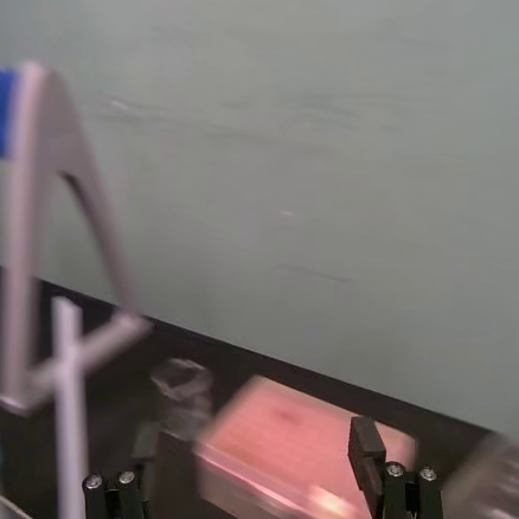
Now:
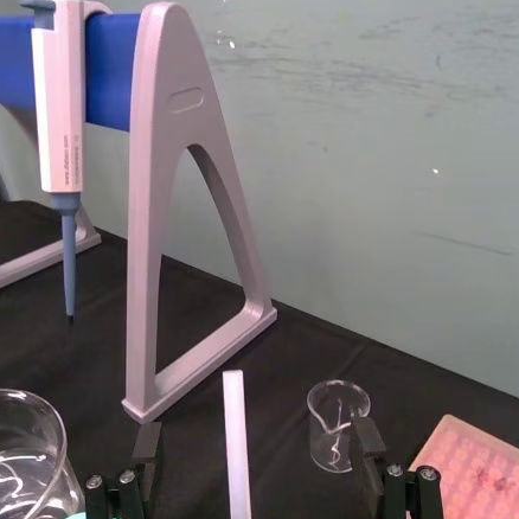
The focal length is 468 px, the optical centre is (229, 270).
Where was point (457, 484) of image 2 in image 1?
[257, 419]
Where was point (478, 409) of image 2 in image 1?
[300, 386]
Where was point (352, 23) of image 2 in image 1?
[217, 92]
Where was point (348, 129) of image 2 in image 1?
[219, 178]
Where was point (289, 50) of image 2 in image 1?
[168, 111]
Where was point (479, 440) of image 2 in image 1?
[281, 392]
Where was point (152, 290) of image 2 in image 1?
[28, 290]
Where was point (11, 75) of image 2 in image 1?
out of view
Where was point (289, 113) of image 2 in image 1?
[170, 163]
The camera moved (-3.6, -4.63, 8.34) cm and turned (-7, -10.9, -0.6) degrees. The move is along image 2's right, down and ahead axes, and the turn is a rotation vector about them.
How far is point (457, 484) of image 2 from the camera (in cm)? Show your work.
Match in image 1: (257, 419)
Lens distortion: small
Without the rotation = (257, 419) rotated by (7, 10.9, 0.6) degrees = (345, 362)
Disparity in y = 362 - 484 = -122 px
Pixels from centre = 362 - 270 = 92 px
Depth = (focal length × move down - pixels from centre × move ahead) / disparity = (468 × (-4.63) - 92 × 8.34) / (-122) = (-2166.84 - 767.28) / (-122) = -2934.12 / (-122) = 24.1 cm
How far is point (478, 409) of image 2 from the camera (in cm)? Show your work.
Match in image 1: (300, 386)
Lens distortion: small
Without the rotation = (300, 386) rotated by (7, 10.9, 0.6) degrees = (391, 332)
Disparity in x = 391 - 478 = -87 px
Pixels from centre = 391 - 229 = 162 px
Depth = (focal length × move right - pixels from centre × move ahead) / disparity = (468 × (-3.6) - 162 × 8.34) / (-87) = (-1684.8 - 1351.08) / (-87) = -3035.88 / (-87) = 34.9 cm
